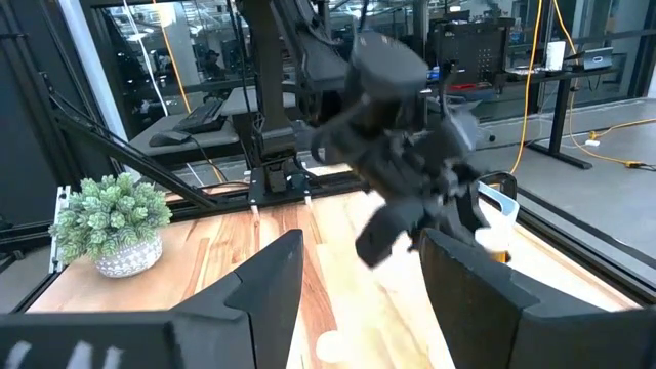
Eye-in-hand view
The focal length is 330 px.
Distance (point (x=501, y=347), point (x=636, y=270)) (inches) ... 17.8
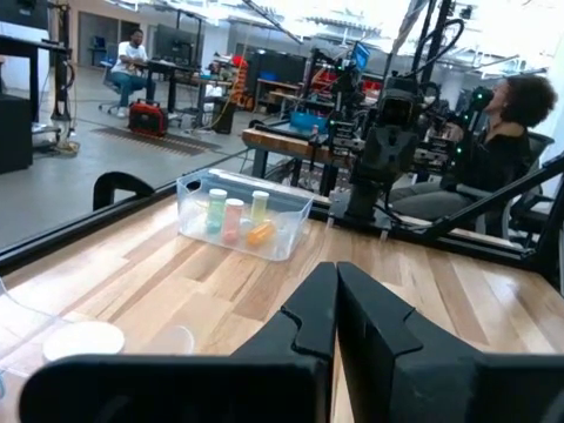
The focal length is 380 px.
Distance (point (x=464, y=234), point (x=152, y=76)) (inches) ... 200.2
